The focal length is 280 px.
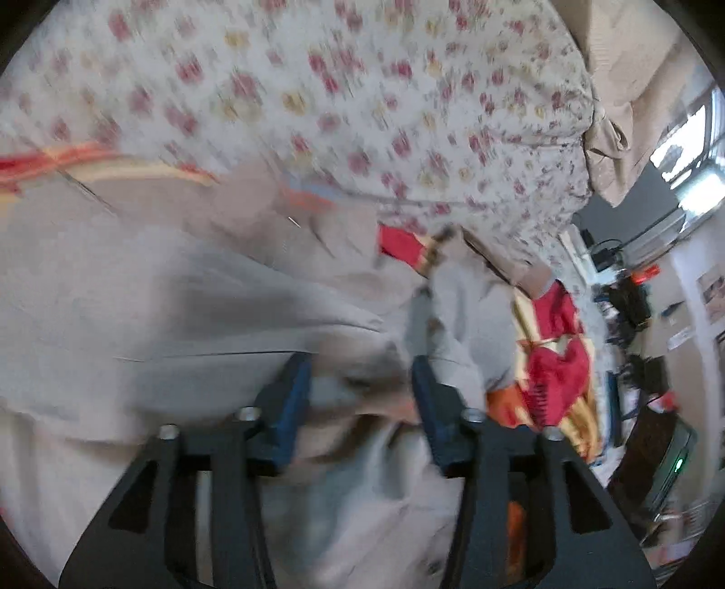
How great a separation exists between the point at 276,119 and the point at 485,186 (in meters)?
0.330

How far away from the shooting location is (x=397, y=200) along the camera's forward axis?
349 millimetres

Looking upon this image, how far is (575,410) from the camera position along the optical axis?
317mm

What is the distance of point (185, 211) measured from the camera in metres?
0.203

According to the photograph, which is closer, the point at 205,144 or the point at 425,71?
the point at 205,144

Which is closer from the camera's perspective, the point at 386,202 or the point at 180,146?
the point at 180,146

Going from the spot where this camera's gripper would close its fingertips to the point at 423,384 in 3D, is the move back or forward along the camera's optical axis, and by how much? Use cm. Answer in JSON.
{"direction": "back", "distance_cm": 3.1}

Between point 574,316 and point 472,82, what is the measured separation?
1.408 feet

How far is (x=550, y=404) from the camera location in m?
0.329

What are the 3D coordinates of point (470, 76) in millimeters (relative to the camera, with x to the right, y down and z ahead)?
(163, -323, 291)

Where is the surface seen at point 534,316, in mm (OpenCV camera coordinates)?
(298, 33, 411)

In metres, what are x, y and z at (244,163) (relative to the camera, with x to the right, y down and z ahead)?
(-0.119, -0.137, 0.247)

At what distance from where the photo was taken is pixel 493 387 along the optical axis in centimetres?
27.7

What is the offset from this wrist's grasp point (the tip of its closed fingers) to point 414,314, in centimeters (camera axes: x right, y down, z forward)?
(5.8, -1.7, 16.0)

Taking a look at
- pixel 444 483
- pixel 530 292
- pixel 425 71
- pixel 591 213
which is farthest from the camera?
pixel 591 213

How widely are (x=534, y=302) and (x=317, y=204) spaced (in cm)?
39.1

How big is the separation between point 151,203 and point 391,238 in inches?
11.05

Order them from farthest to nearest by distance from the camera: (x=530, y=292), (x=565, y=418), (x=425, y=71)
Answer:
(x=530, y=292) → (x=565, y=418) → (x=425, y=71)

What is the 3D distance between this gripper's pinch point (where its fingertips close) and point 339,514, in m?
0.085

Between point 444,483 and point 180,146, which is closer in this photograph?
point 444,483

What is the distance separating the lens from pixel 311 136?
261mm

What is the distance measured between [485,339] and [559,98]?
478mm

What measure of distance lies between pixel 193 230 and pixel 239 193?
5.8cm

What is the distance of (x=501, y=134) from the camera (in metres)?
0.374

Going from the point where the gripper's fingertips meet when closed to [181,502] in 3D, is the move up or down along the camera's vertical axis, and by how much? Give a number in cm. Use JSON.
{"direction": "down", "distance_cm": 2.1}

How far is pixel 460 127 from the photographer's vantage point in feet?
1.097

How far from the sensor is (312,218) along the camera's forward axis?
0.922 ft
